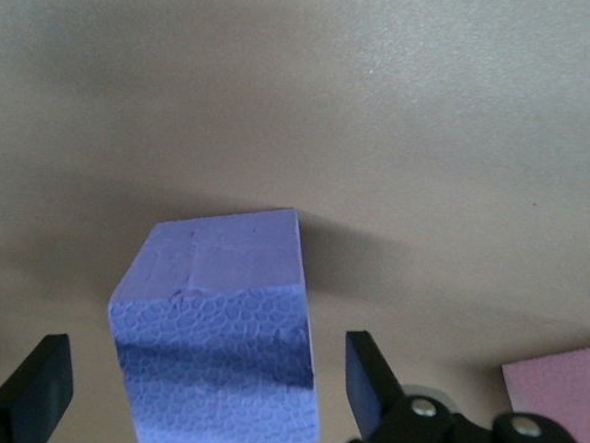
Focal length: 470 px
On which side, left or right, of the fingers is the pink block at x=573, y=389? Right.
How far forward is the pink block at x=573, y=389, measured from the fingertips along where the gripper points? 0.4 in.
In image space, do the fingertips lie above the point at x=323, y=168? No.
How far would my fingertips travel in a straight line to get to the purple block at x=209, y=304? 1.5 in.
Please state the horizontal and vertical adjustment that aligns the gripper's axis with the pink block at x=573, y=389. 5.5 in right and 1.1 in down.
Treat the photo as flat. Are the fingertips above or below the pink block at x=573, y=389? Above.
